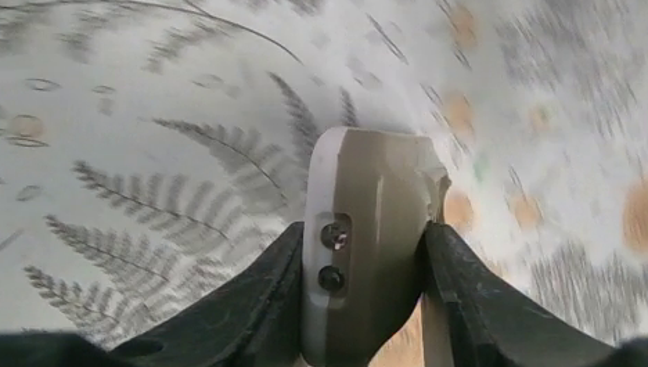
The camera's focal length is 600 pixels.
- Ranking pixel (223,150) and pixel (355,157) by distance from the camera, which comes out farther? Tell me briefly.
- Pixel (223,150) is the farther one.
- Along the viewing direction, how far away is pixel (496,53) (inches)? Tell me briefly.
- I'd say 9.6 inches.
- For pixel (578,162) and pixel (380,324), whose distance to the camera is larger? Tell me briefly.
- Probably pixel (578,162).
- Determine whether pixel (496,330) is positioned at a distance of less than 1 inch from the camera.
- no
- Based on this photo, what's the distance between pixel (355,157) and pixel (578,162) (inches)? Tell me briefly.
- Just about 7.6 inches.
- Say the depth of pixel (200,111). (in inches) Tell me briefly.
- Roughly 8.4 inches from the viewpoint.
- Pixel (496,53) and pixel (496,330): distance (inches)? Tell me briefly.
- Around 7.4 inches, point to point.
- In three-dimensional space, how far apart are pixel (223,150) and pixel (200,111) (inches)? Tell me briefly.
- They're about 0.6 inches apart.
